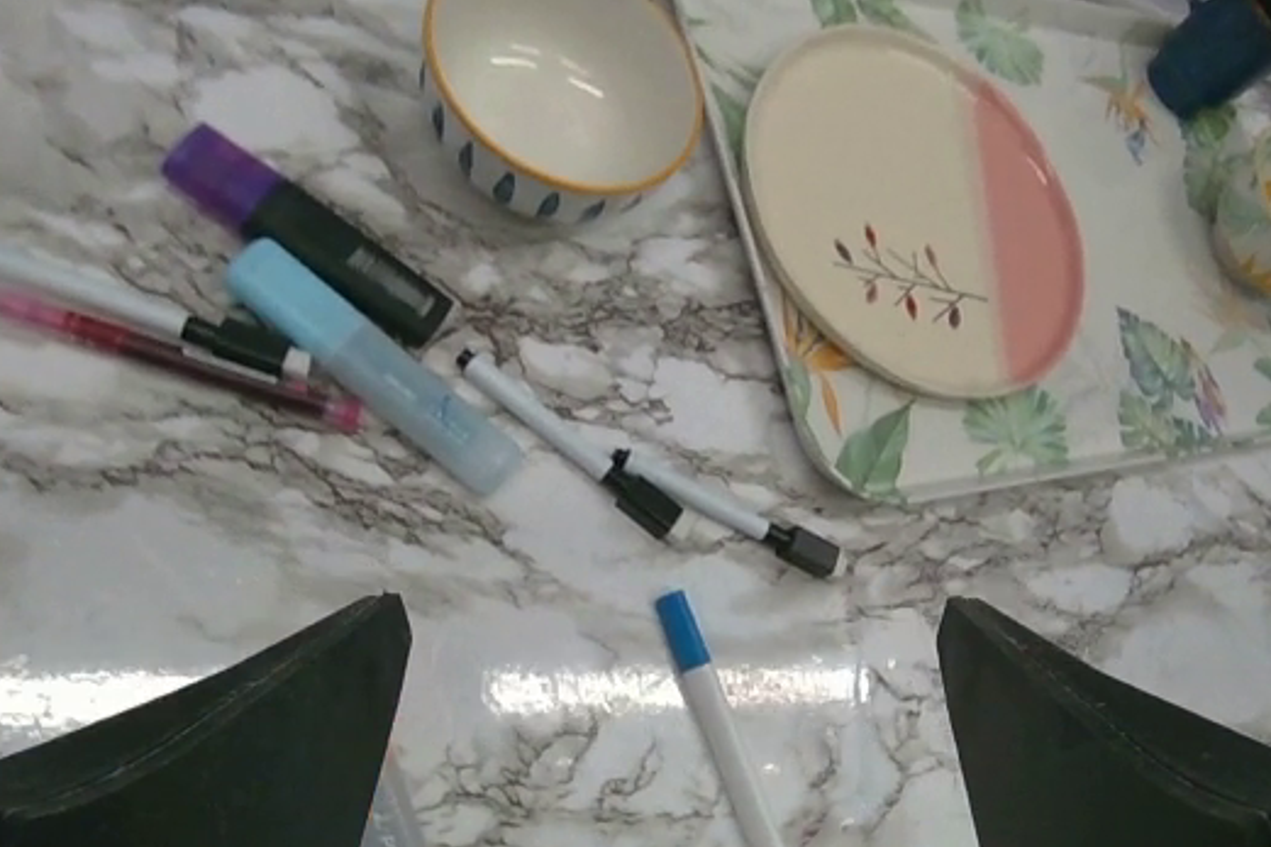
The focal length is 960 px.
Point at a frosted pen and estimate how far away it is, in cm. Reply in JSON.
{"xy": [274, 286], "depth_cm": 32.5}
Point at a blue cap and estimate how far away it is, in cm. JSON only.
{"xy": [681, 633], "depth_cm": 36.7}
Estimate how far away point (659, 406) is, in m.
0.401
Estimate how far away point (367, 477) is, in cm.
33.8
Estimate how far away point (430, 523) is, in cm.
34.3
